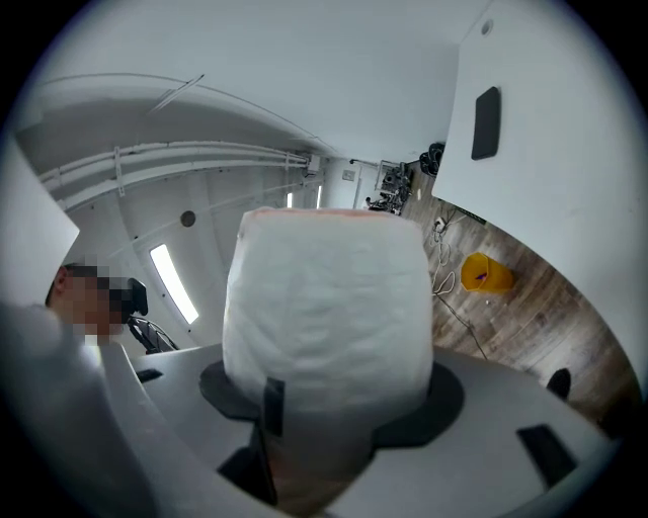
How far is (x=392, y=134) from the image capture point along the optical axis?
1.471m

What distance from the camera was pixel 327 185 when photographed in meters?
4.579

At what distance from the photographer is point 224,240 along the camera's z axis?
240.9 cm

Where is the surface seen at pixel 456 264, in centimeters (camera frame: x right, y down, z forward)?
(114.8, 5.4, 117.6)

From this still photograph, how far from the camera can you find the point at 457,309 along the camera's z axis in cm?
103.0

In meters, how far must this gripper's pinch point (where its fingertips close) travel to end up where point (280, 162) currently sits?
3.187

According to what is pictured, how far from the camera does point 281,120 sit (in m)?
1.382

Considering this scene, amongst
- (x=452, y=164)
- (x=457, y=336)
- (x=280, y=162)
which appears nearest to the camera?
(x=452, y=164)

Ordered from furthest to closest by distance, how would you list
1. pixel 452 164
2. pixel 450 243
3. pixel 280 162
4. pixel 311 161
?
pixel 311 161
pixel 280 162
pixel 450 243
pixel 452 164

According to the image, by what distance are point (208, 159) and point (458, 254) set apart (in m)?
2.716

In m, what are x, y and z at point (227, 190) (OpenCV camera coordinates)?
(-1.706, -1.120, 2.110)

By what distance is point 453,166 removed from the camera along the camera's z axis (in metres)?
0.333

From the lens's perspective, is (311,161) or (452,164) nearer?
(452,164)

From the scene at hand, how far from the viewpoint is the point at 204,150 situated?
3.569 feet

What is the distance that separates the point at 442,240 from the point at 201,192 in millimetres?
3199

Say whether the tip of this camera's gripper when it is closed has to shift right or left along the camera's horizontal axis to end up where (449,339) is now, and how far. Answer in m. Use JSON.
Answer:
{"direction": "right", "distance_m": 1.005}

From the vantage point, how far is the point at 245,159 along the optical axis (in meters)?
1.739

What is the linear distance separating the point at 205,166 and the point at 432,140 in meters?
2.527

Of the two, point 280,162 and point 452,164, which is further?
point 280,162

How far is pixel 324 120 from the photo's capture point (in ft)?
4.430

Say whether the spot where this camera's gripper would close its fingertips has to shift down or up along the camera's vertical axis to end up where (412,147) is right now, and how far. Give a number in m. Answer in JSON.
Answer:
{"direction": "up", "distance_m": 1.712}

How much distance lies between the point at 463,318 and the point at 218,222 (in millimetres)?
3345

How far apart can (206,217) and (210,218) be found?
3.08 inches

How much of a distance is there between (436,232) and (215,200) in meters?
3.178

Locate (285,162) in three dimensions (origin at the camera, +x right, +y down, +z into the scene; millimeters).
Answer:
(-891, -1868, 2608)

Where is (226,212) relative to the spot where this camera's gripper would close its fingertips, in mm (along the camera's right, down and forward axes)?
(-1794, -840, 2164)

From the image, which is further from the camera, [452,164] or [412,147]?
[412,147]
